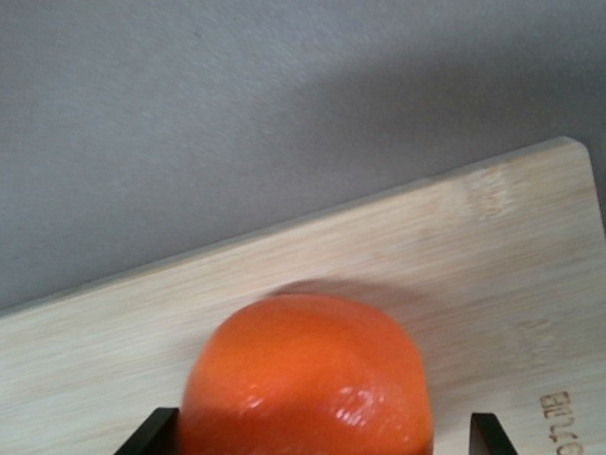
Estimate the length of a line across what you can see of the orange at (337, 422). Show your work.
Real size ≈ 7.1 cm
Edge pixels: (178, 422), (432, 422)
Size in the image = 432 - 178 = 254 px
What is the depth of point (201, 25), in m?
0.157
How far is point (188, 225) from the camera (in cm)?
17.8
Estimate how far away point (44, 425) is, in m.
0.196
